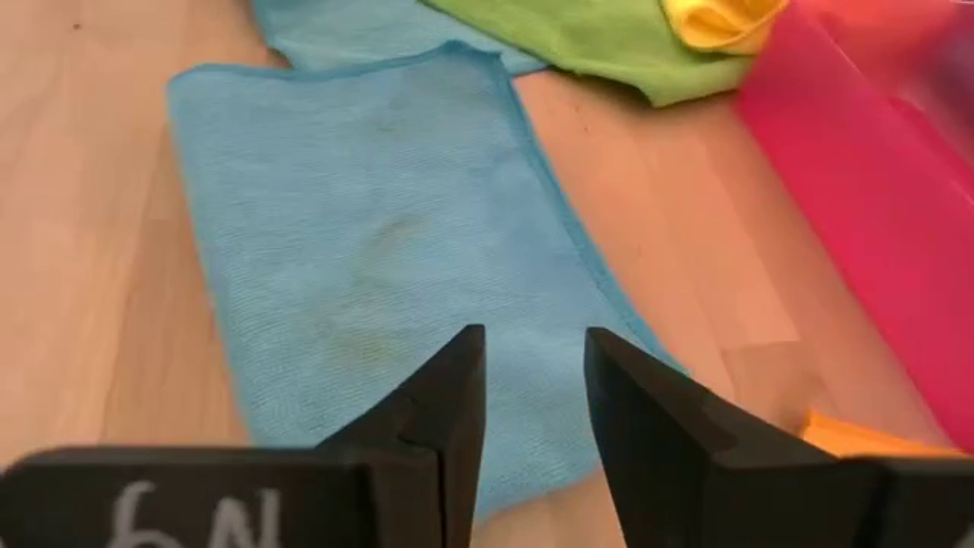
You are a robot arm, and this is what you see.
### how far the yellow towel at 719,25 from gripper fingers
No need to be exact. Spell it out.
three hundred one millimetres

